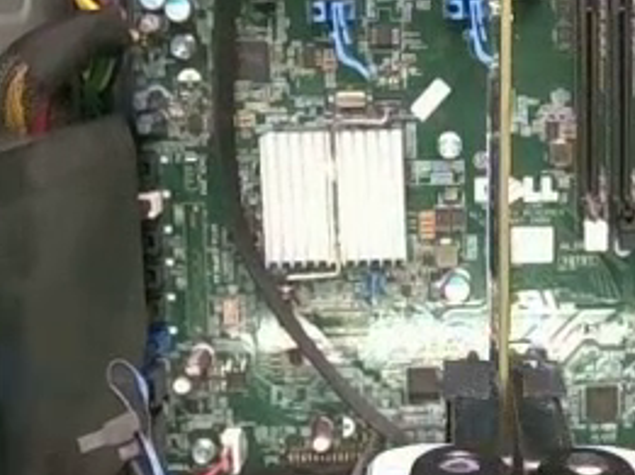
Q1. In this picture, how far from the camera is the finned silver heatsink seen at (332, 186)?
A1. The camera is 29.9 cm from the finned silver heatsink seen at (332, 186).

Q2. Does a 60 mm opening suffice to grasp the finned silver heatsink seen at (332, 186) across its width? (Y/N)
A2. Y

